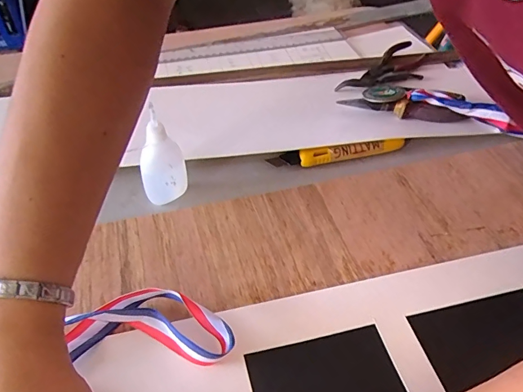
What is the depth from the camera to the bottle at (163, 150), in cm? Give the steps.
Opposite edges: (149, 101), (170, 202)
Actual size across the line of sight ≈ 9.8 cm
Size in pixels = √((170 − 149)² + (202 − 101)²) = 103 px
Focal length ≈ 410 px
Distance = focal length × actual size / size in pixels = 410 × 9.8 / 103 = 39.0 cm
